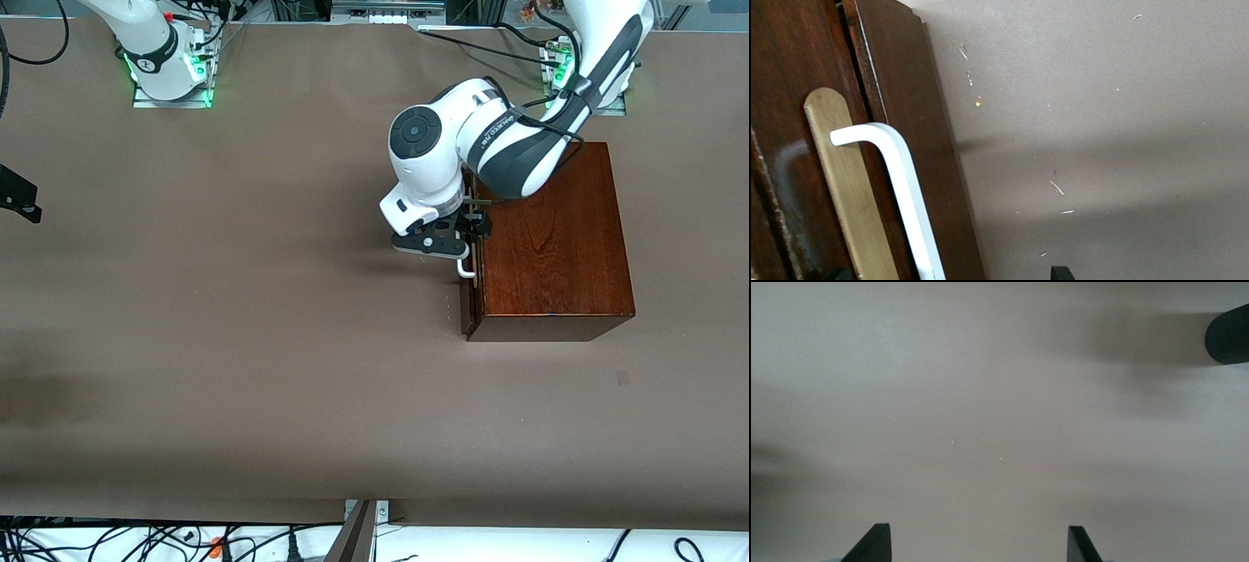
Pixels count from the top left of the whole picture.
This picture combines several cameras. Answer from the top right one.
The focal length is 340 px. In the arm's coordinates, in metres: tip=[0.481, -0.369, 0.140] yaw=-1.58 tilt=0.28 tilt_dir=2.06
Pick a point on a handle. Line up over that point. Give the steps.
Handle: pixel (910, 213)
Where the gripper would land: (951, 274)
Error right in the picture ~ -0.016 m
Error up in the picture ~ 0.034 m
Picture right, in the arm's axes = (cos(yaw), sin(yaw)) = (cos(-1.58), sin(-1.58)) = (-0.009, -1.000)
Picture up, in the arm's axes = (-sin(yaw), cos(yaw)) = (1.000, -0.009)
Move = error right * picture right + error up * picture up = -0.016 * (-0.009, -1.000) + 0.034 * (1.000, -0.009) = (0.034, 0.016) m
Target = tip + move = (0.481, -0.369) + (0.034, 0.016) = (0.515, -0.353) m
Distance to move = sqrt(0.034**2 + 0.016**2) = 0.038 m
Lined up to begin with (within 0.02 m)? 0.038 >= 0.02, so no
